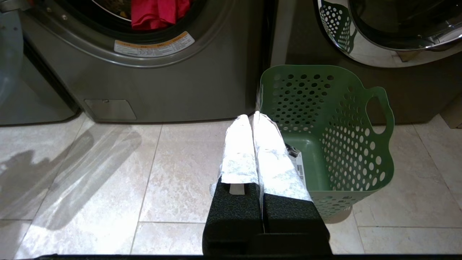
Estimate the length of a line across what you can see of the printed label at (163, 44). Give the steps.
Real span ≈ 24.5 cm
Endpoints: (115, 51), (194, 41)
Span in pixels = √((194 - 115)² + (51 - 41)²) = 80 px
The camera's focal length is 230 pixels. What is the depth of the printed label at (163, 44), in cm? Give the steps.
Depth = focal length · real span / span in pixels = 230 · 24.5 / 80 = 70.4 cm
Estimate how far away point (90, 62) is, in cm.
70.6
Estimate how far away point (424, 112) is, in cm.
86.6
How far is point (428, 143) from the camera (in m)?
0.874
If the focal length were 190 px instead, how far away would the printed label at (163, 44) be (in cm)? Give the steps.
Depth = focal length · real span / span in pixels = 190 · 24.5 / 80 = 58.2 cm
